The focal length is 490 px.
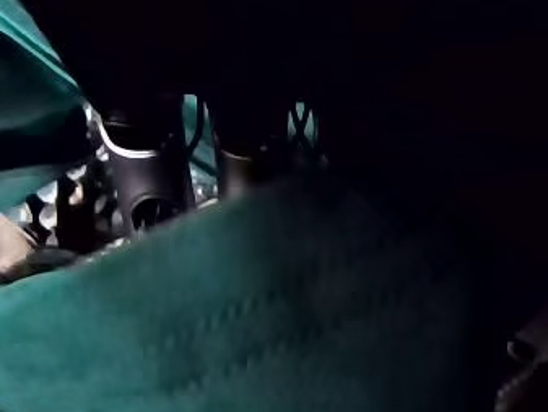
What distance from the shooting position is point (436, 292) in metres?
0.075

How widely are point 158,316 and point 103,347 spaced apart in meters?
0.012

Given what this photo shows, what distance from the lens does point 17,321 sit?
0.087 metres

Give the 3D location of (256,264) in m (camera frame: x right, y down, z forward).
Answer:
(-0.003, 0.010, 0.088)

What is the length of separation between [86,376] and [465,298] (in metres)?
0.066

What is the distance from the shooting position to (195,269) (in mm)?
78

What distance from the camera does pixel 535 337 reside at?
76 millimetres

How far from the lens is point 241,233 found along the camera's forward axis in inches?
3.00

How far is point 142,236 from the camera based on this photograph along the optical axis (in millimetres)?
80

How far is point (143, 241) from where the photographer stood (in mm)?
79

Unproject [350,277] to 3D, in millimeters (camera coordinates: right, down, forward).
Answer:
(12, 11, 78)

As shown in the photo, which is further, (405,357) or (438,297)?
(405,357)

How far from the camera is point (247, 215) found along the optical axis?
0.246ft

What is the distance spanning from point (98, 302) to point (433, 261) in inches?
2.08

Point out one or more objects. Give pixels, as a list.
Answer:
- teal cloth (269, 380)

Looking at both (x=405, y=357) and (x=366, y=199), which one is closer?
(x=366, y=199)

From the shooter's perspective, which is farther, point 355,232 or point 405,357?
point 405,357
